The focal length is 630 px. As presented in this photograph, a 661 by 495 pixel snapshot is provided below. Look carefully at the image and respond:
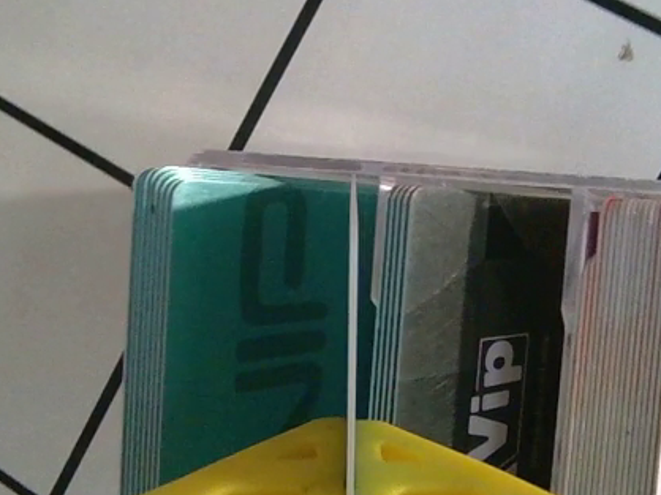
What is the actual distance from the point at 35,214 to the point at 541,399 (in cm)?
14.8

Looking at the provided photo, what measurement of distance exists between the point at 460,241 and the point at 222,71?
92 millimetres

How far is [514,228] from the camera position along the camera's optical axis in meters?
0.113

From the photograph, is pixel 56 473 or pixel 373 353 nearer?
pixel 373 353

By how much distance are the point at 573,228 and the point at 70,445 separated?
0.509ft

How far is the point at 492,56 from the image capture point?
6.17 inches

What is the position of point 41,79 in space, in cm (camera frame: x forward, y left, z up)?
(18.0, 8.4, 4.9)

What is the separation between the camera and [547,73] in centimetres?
15.4

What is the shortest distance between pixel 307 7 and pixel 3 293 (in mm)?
122

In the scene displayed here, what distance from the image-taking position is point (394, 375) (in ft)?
0.351

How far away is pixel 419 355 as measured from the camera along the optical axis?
0.108m

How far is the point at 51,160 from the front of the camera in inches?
7.13

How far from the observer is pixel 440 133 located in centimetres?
16.0

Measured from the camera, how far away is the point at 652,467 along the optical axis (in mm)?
103

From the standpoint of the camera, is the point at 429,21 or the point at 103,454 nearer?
the point at 429,21

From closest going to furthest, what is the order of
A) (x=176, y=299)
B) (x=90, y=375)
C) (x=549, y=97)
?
1. (x=176, y=299)
2. (x=549, y=97)
3. (x=90, y=375)

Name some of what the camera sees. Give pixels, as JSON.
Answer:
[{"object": "clear box", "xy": [574, 187]}]

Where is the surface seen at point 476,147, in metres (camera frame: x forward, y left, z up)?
(0.159, -0.037, 0.026)
